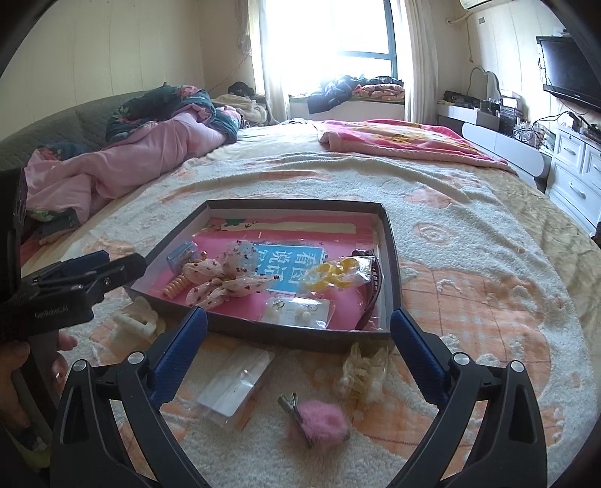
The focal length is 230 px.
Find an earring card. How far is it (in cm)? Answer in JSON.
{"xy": [297, 312], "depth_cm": 20.6}
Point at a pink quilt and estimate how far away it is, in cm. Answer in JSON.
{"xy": [124, 169], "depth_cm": 62.3}
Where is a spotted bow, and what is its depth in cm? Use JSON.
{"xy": [222, 280], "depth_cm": 24.4}
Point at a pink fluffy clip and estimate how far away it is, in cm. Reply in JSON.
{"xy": [319, 419], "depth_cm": 11.3}
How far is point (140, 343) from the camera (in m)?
0.190
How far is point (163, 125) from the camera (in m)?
0.732
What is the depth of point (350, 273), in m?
0.210
